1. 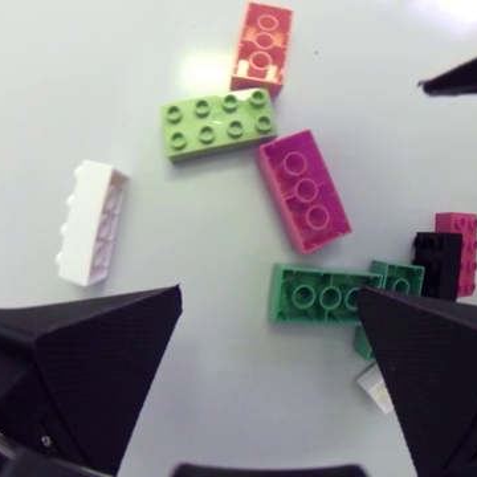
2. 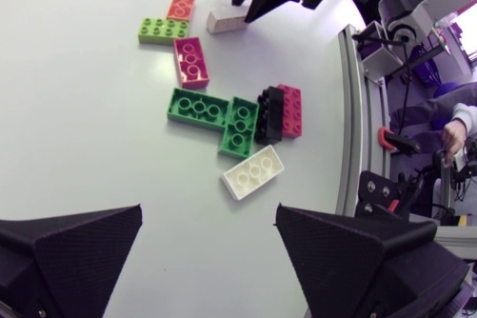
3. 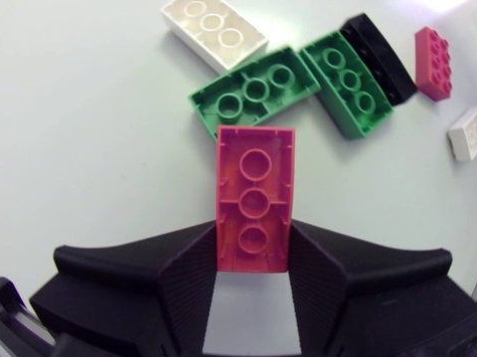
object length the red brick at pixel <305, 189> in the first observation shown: 2.5 inches
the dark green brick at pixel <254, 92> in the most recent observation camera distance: 4.7 inches
